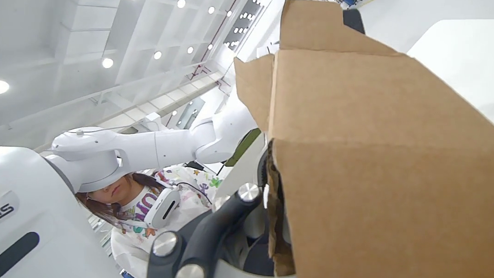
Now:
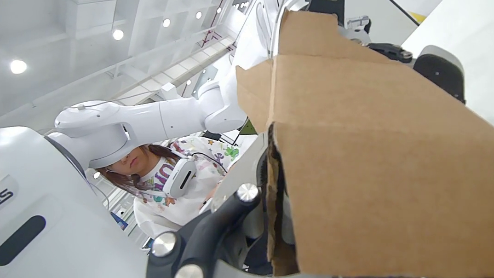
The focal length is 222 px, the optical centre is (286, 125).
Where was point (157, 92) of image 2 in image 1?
[141, 121]
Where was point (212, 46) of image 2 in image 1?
[201, 79]
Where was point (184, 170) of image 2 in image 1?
[168, 199]
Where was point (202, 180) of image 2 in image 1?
[185, 211]
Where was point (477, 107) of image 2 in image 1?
hidden
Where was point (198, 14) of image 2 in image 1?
[189, 49]
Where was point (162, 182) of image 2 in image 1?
[143, 212]
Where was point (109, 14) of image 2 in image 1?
[101, 42]
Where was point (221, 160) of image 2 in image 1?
[206, 190]
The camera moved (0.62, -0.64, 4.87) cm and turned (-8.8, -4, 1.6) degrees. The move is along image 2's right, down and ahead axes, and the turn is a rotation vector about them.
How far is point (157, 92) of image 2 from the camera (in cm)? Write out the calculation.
Match in image 1: (141, 121)
Lens distortion: small
Corrected for the turn = (141, 121) rotated by (8.8, 4, -1.6) degrees = (160, 91)
Parallax in x = 160 − 157 = 3 px, too small to triangulate
Depth ≈ 500.8 cm
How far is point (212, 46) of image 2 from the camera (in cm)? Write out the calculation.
Match in image 1: (201, 79)
Lens distortion: small
Corrected for the turn = (201, 79) rotated by (8.8, 4, -1.6) degrees = (213, 46)
Parallax in x = 213 − 212 = 1 px, too small to triangulate
Depth ≈ 609.3 cm
